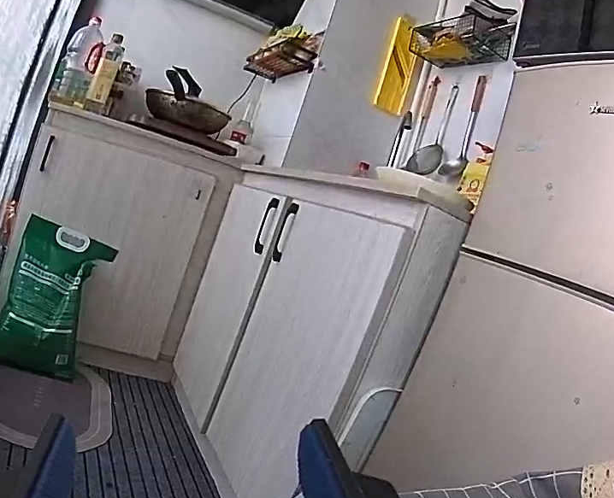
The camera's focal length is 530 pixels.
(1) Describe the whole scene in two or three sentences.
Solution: Pale wood-look cabinets run around a corner, with bottles and a pan on the counter and utensils hanging on the wall beside a yellow board. A large beige fridge stands on the right, and a green sack with a handle hole sits on the left by a grey mat. The floor has dark stripes, and part of a checkered cloth shows at the bottom right.
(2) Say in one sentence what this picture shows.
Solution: It shows a tilted view of a kitchen corner, with the gripper's jaws at the bottom edge.
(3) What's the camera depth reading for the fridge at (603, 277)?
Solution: Approximately 53.1 centimetres.
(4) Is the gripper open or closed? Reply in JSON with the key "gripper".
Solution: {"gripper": "open"}
